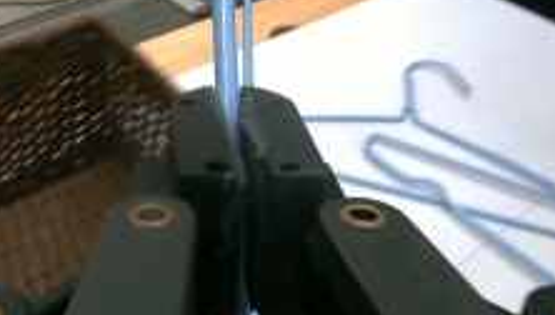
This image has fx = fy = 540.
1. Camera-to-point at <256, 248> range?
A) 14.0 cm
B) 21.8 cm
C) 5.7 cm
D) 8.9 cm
D
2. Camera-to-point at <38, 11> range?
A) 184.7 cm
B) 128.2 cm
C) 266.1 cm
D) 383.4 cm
A
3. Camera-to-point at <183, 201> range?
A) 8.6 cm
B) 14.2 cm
A
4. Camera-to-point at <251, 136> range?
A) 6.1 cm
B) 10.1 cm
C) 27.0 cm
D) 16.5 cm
B
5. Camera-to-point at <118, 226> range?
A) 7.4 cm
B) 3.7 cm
A
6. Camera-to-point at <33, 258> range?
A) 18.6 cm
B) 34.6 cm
B
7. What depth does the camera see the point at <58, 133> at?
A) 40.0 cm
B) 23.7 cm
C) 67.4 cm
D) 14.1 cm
A
